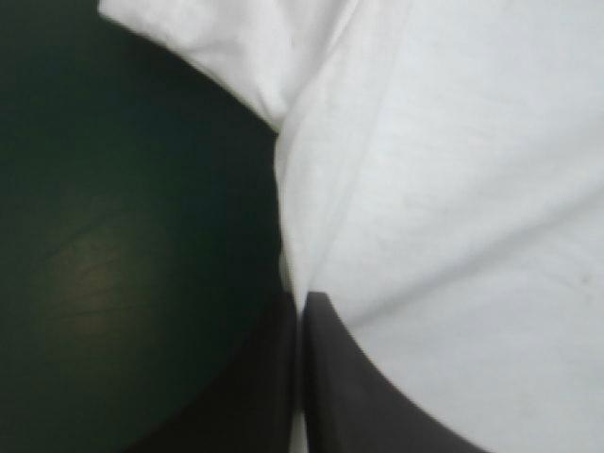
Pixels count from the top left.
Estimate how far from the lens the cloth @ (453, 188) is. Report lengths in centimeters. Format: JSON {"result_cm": 16.2}
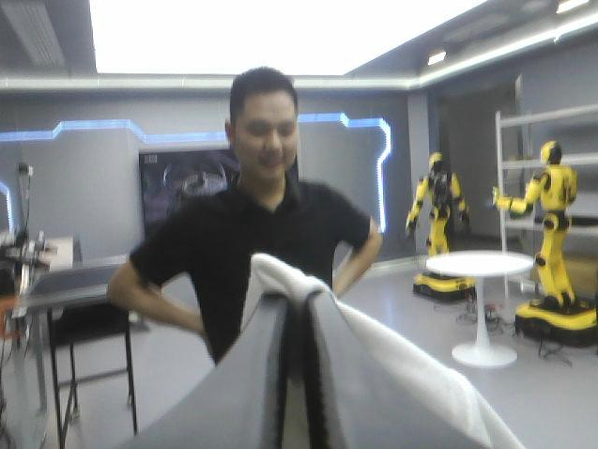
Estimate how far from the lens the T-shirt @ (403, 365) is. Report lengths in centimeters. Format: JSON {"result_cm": 12.3}
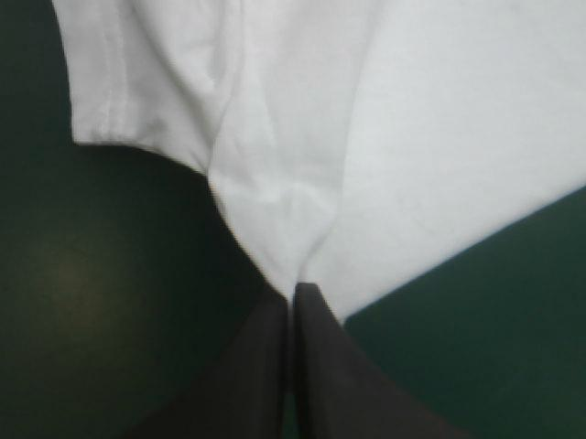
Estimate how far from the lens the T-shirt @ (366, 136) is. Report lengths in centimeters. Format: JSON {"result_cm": 17.0}
